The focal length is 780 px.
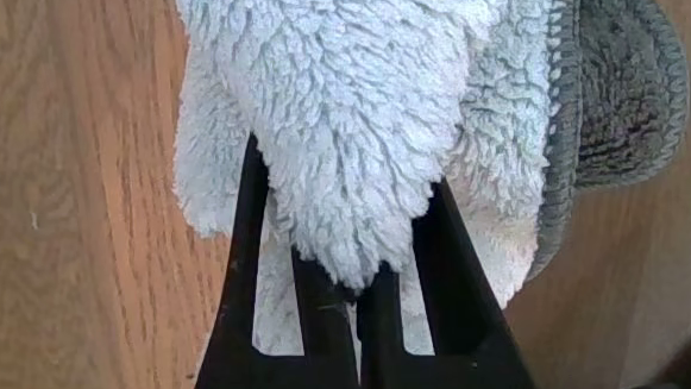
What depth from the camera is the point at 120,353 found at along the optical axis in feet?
1.814

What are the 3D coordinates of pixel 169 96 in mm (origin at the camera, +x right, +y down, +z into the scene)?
(-109, -60, 468)

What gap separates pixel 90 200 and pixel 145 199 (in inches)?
1.41

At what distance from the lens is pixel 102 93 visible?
46.2 cm

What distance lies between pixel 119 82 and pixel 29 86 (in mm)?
55

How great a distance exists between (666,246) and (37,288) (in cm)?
42.8

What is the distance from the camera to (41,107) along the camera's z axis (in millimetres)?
461

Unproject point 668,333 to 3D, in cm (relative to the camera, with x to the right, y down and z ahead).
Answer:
(22.6, 9.7, 57.8)

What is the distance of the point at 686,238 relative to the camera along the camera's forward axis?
1.786ft

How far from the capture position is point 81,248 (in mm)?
510

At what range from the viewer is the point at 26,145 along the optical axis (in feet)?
1.547

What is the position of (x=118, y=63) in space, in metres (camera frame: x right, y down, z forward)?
(-0.138, -0.079, 0.454)

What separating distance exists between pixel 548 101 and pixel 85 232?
43.0 centimetres

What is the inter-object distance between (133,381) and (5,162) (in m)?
0.191

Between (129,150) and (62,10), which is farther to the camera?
(129,150)

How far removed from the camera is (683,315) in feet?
1.879

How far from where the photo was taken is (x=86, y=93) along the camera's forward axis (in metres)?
0.460

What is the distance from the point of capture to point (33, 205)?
1.610ft

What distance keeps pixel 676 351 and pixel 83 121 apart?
0.443 metres
